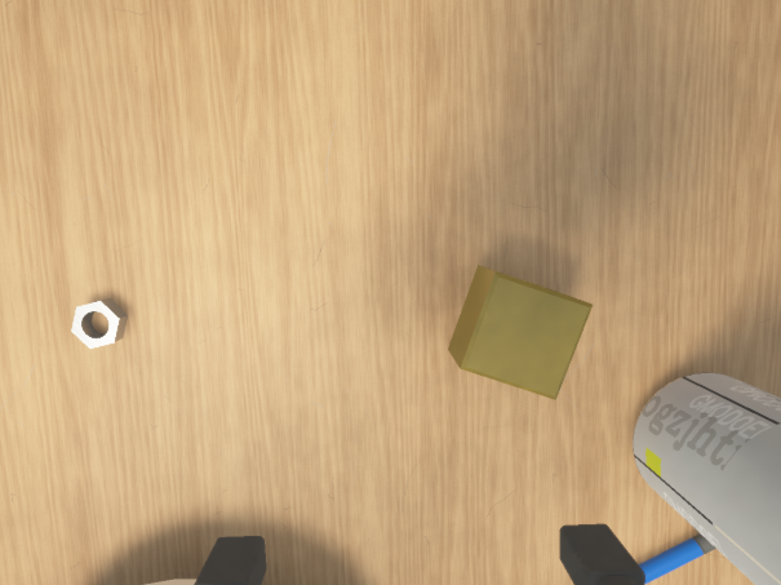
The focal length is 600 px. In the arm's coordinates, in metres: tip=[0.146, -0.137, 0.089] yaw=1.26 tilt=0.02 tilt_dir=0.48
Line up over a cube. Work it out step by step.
Cube: pixel (518, 332)
Going straight down, the gripper lands at: (389, 377)
Gap right in the picture ≈ 0.042 m
Gap up in the picture ≈ 0.022 m
Picture right, in the arm's axes = (cos(yaw), sin(yaw)) = (cos(1.26), sin(1.26)) = (0.306, 0.952)
Picture up, in the arm's axes = (-sin(yaw), cos(yaw)) = (-0.952, 0.306)
Move = gap right × picture right + gap up × picture up = 0.042 × (0.306, 0.952) + 0.022 × (-0.952, 0.306) = (-0.008, 0.047) m
New position = tip + move = (0.146, -0.137) + (-0.008, 0.047) = (0.138, -0.090) m
Length of the move = √((-0.008)² + 0.047²) = 0.048 m
Lined up already (within 0.02 m)? 0.048 ≥ 0.02, so no
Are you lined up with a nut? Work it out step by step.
Nut: pixel (88, 329)
Going straight down, the gripper lands at: (389, 377)
Gap right in the picture ≈ -0.112 m
Gap up in the picture ≈ 0.024 m
Picture right, in the arm's axes = (cos(yaw), sin(yaw)) = (cos(1.26), sin(1.26)) = (0.306, 0.952)
Picture up, in the arm's axes = (-sin(yaw), cos(yaw)) = (-0.952, 0.306)
Move = gap right × picture right + gap up × picture up = -0.112 × (0.306, 0.952) + 0.024 × (-0.952, 0.306) = (-0.057, -0.099) m
New position = tip + move = (0.146, -0.137) + (-0.057, -0.099) = (0.089, -0.236) m
Length of the move = √((-0.057)² + (-0.099)²) = 0.114 m
Lined up (within 0.02 m)? 0.114 ≥ 0.02, so no
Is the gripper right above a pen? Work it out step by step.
Pen: pixel (652, 570)
Going straight down, the gripper lands at: (389, 377)
Gap right in the picture ≈ 0.101 m
Gap up in the picture ≈ -0.081 m
Picture right, in the arm's axes = (cos(yaw), sin(yaw)) = (cos(1.26), sin(1.26)) = (0.306, 0.952)
Picture up, in the arm's axes = (-sin(yaw), cos(yaw)) = (-0.952, 0.306)
Move = gap right × picture right + gap up × picture up = 0.101 × (0.306, 0.952) + (-0.081) × (-0.952, 0.306) = (0.108, 0.071) m
New position = tip + move = (0.146, -0.137) + (0.108, 0.071) = (0.254, -0.066) m
Length of the move = √(0.108² + 0.071²) = 0.129 m
Lined up (within 0.02 m)? 0.129 ≥ 0.02, so no
